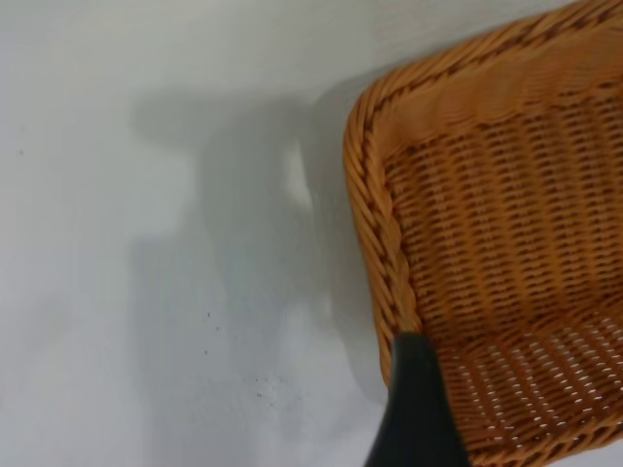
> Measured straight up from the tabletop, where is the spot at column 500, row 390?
Roughly 5.7 cm.
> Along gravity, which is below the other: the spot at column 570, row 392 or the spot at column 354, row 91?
The spot at column 354, row 91.
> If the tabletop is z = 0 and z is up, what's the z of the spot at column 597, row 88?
Roughly 2.6 cm.
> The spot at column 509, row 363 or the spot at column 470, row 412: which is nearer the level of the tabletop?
The spot at column 509, row 363.
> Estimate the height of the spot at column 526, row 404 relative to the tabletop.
Roughly 7.1 cm.
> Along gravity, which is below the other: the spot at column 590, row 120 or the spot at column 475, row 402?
The spot at column 590, row 120.
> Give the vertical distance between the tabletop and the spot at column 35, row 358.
Roughly 0.0 cm.
